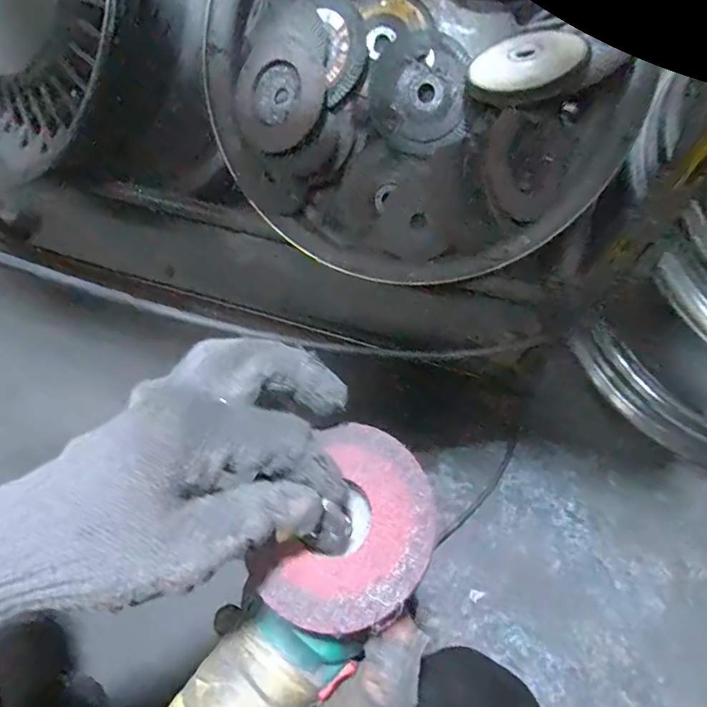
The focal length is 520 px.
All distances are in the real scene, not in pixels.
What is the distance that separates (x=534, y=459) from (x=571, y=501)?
6.3cm

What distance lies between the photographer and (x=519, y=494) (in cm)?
63.0

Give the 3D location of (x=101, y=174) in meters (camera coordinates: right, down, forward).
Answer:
(-0.267, -0.191, 0.553)

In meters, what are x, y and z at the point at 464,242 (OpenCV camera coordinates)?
(0.097, -0.097, 0.454)

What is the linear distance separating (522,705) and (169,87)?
1.949ft

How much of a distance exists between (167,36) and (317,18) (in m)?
0.14

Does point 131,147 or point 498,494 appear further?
point 498,494

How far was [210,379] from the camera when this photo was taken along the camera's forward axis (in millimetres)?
233

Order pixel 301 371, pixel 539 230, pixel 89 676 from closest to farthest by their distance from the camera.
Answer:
pixel 301 371 → pixel 539 230 → pixel 89 676

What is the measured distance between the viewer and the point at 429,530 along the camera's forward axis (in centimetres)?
23.8

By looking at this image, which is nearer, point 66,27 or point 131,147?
point 66,27

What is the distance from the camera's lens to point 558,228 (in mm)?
435

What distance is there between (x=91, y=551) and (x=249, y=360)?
0.10m

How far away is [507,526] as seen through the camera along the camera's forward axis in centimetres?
62.0

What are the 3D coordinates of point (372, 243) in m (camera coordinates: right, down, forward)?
(0.017, -0.101, 0.478)

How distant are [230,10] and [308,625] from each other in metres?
0.49

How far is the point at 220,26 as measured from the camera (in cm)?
45.7

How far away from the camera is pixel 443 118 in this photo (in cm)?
44.3

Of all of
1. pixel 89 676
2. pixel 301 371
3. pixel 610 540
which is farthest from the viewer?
pixel 610 540

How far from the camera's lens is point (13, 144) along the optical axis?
542 mm

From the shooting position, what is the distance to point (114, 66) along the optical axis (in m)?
0.47

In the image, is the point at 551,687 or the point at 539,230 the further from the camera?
the point at 551,687

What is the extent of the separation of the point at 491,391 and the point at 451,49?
1.277 feet
